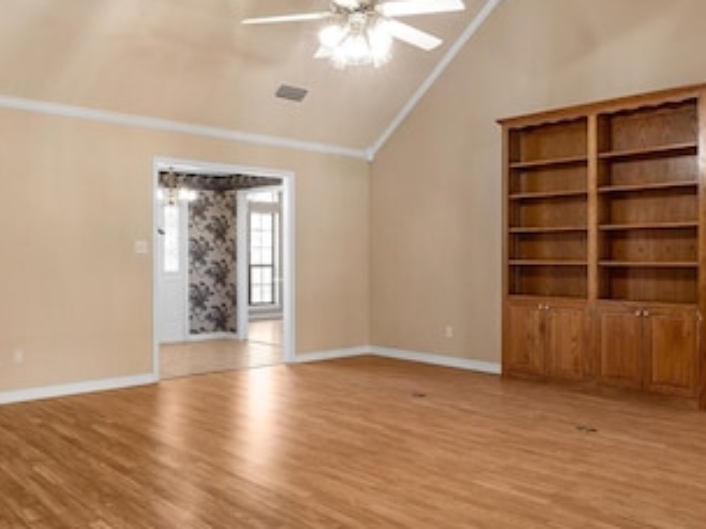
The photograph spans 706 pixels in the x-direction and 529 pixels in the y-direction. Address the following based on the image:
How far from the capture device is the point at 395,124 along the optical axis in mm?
8027

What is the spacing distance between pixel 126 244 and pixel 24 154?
47.0 inches

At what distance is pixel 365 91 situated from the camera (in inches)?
290

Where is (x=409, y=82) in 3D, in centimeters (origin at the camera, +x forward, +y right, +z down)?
(750, 64, -206)

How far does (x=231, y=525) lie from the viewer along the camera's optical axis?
10.1 ft

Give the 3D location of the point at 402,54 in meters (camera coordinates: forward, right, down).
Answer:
(7.01, 0.53, -2.22)

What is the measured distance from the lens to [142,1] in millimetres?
5254

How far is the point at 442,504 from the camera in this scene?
3327 mm

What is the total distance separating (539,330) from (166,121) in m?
4.16

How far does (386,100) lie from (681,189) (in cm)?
337

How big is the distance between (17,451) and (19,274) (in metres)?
1.99

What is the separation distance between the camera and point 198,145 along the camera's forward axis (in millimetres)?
6889

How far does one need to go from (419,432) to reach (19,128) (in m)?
4.23

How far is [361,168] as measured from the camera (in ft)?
27.4

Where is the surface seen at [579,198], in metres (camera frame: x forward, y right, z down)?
(6.34, 2.16, -0.63)

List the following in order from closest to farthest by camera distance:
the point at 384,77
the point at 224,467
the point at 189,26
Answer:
the point at 224,467
the point at 189,26
the point at 384,77

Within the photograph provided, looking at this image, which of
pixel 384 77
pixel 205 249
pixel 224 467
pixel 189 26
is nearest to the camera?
pixel 224 467

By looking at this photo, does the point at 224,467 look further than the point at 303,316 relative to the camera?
No

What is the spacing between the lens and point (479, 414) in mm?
5172

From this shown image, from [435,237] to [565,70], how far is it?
7.44ft

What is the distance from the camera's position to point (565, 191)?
20.5ft

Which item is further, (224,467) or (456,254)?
(456,254)

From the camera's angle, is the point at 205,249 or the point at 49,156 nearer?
the point at 49,156
